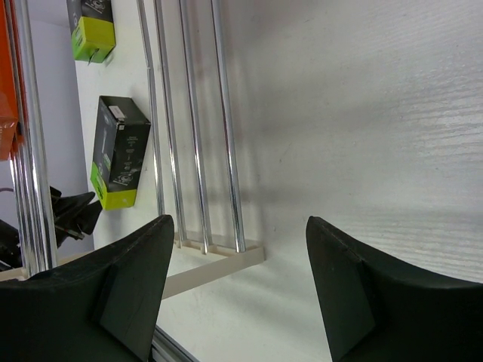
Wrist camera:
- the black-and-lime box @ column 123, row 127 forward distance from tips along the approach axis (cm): 27
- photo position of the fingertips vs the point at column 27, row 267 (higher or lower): higher
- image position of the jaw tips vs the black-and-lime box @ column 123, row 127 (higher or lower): lower
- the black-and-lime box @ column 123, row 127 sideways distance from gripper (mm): left 175
